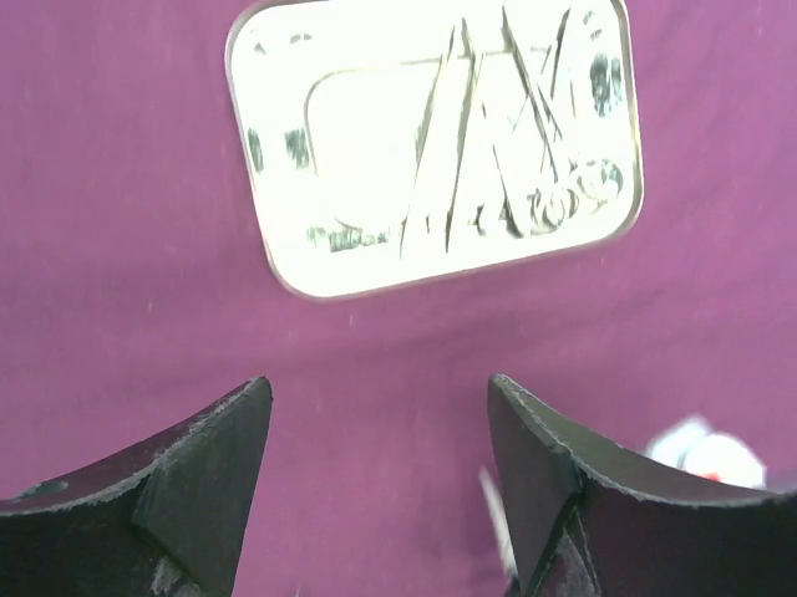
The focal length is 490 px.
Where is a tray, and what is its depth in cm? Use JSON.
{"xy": [432, 139], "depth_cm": 29.7}
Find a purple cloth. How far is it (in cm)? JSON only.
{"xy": [142, 299], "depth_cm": 27.2}
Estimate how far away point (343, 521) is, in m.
0.316
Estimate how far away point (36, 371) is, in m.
0.266
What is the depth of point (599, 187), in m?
0.323
